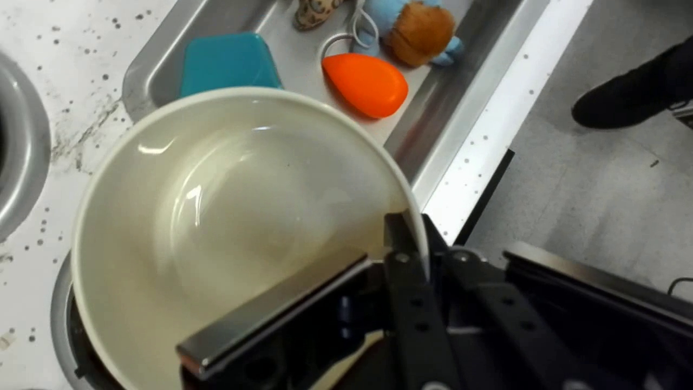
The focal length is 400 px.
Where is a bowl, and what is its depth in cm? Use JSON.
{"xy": [246, 183], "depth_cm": 17.2}
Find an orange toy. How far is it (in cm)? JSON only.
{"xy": [369, 82], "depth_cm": 29.0}
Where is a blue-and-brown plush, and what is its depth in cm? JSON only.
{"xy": [414, 23], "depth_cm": 28.0}
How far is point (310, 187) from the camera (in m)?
0.172
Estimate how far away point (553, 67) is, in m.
0.251
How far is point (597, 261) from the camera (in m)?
0.886
